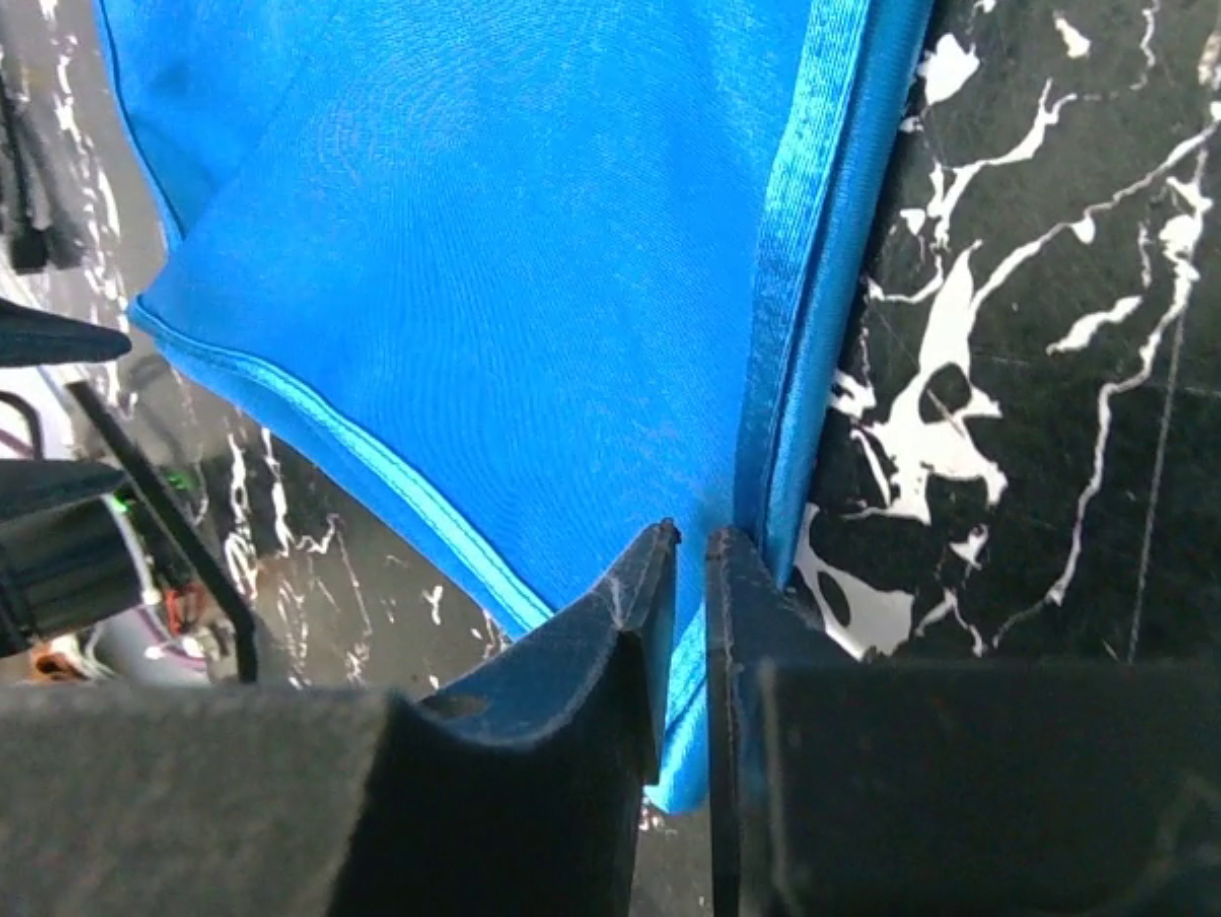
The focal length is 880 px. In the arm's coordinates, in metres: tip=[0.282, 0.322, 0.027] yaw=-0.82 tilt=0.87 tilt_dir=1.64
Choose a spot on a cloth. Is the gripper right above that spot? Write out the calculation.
Cloth: at (512, 155)
Spot straight below the gripper: (720, 525)
Offset right in the picture: about -0.047 m
Offset up in the picture: about 0.061 m
Picture right, in the arm's axes = (cos(yaw), sin(yaw)) = (cos(-0.82), sin(-0.82)) = (0.682, -0.731)
Picture up, in the arm's axes = (-sin(yaw), cos(yaw)) = (0.731, 0.682)
Move = offset right * picture right + offset up * picture up = -0.047 * (0.682, -0.731) + 0.061 * (0.731, 0.682) = (0.013, 0.076) m
Goal = tip + move = (0.282, 0.322) + (0.013, 0.076) = (0.295, 0.398) m
Length of the move = sqrt(0.013^2 + 0.076^2) = 0.077 m
Lined up (within 0.02 m)? 0.077 >= 0.02, so no
